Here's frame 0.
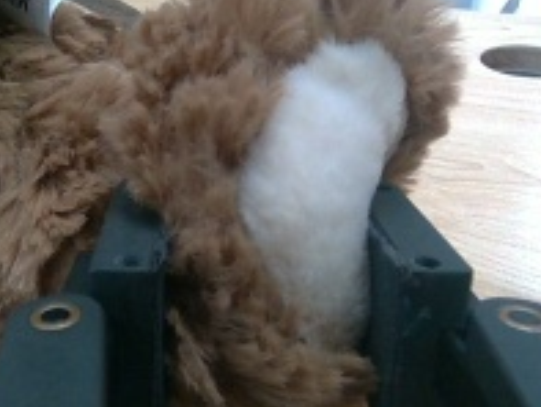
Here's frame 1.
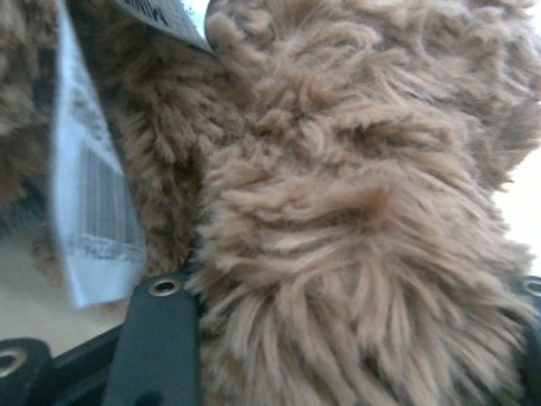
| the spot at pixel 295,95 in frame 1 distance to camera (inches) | 3.1 |
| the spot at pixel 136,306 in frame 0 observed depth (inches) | 2.9 |
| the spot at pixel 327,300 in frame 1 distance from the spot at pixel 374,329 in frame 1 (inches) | 0.4 |
